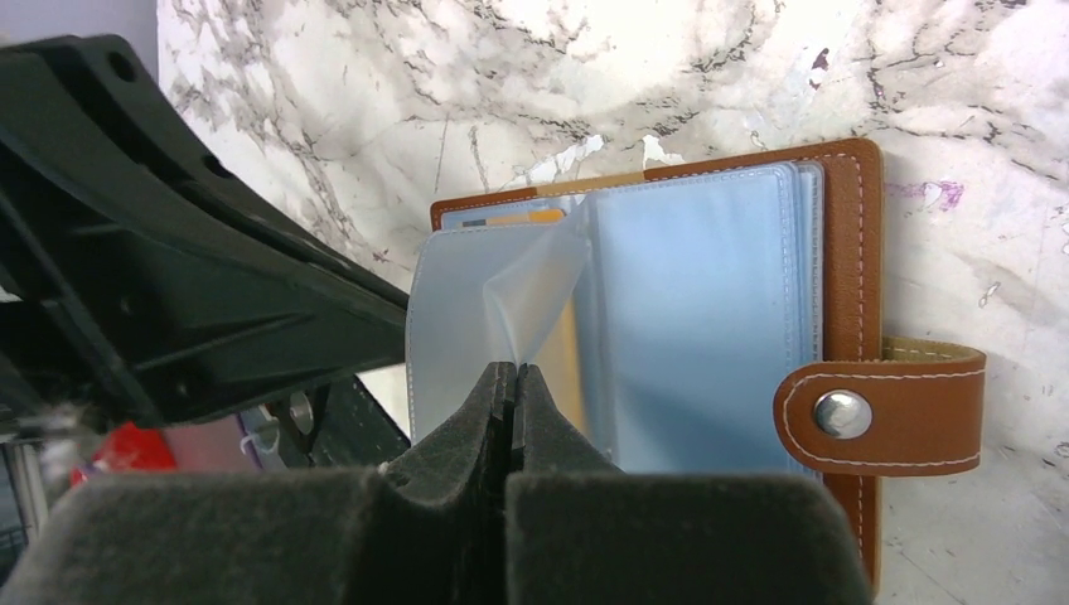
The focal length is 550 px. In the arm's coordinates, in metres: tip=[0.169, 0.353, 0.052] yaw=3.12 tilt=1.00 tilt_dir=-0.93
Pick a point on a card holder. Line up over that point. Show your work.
Card holder: at (914, 378)
Spot straight below the gripper: (563, 362)
Error right in the image ≈ 0.088 m
Error up in the image ≈ 0.013 m, after correcting for the viewing angle (in raw pixels, the point is below the landing spot)
Image right, in the arm's axes = (cos(yaw), sin(yaw)) = (cos(3.12), sin(3.12)) = (-1.000, 0.022)
Image up, in the arm's axes = (-sin(yaw), cos(yaw)) = (-0.022, -1.000)
Move = error right * image right + error up * image up = 0.088 * (-1.000, 0.022) + 0.013 * (-0.022, -1.000) = (-0.088, -0.011) m
New position = tip + move = (0.169, 0.353) + (-0.088, -0.011) = (0.081, 0.342) m
Distance to move = sqrt((-0.088)^2 + (-0.011)^2) = 0.089 m
Lined up before the move (within 0.02 m)? 0.089 >= 0.02, so no
